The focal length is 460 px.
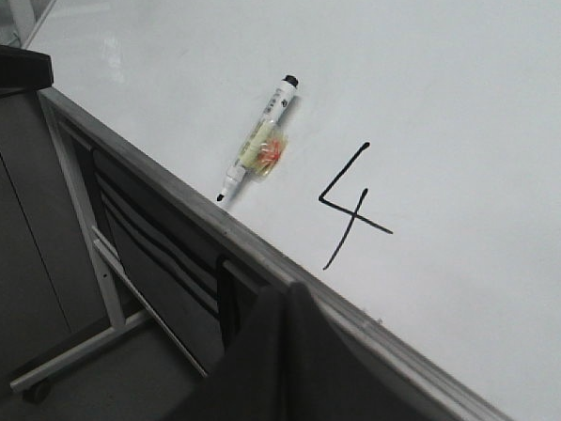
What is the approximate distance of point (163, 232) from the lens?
67.2cm

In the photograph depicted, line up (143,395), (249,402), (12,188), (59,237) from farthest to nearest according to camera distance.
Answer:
(143,395) → (59,237) → (12,188) → (249,402)

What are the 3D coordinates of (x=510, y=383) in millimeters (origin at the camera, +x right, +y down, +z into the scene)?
(130, 98, 265)

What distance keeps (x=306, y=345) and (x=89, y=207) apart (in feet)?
3.60

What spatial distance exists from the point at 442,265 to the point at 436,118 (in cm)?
11.0

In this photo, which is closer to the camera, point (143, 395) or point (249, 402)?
point (249, 402)

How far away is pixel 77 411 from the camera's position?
4.027 feet

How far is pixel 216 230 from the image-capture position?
431mm

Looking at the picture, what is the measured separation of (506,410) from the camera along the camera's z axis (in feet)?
0.86

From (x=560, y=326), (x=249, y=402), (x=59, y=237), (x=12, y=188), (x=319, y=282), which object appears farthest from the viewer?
(x=59, y=237)

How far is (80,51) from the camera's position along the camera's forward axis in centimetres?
70.4

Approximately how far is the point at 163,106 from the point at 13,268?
0.74m

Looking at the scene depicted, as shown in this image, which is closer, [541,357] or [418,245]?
[541,357]

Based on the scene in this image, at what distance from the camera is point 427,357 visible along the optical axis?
0.961 feet

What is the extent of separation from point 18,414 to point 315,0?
4.233 feet

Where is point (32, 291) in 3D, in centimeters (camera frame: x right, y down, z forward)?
(-59.2, 19.3, 112.0)

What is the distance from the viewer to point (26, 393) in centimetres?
125.5

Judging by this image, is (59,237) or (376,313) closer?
(376,313)

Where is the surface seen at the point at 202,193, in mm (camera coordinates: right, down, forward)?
(-78, -17, 457)

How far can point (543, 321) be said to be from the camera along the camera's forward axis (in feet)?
0.87

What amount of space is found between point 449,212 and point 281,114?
0.565ft

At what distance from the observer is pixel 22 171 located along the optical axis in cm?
96.8
